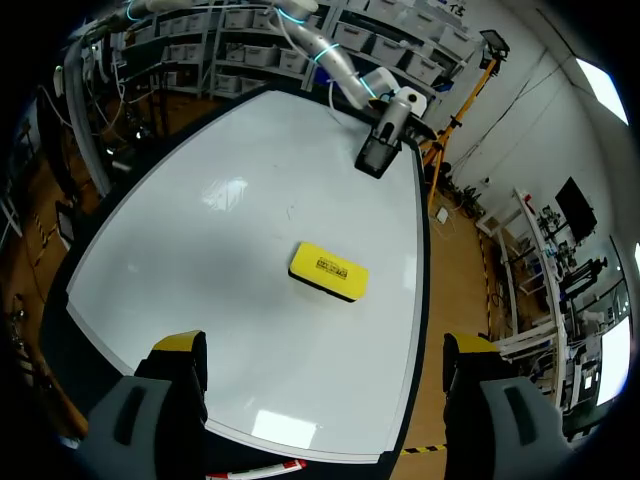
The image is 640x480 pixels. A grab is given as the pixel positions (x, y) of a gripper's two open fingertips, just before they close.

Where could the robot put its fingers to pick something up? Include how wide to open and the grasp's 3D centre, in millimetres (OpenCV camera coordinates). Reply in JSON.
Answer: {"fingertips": [[303, 295], [326, 248]], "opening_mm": 88, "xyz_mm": [-14, 37, 305]}

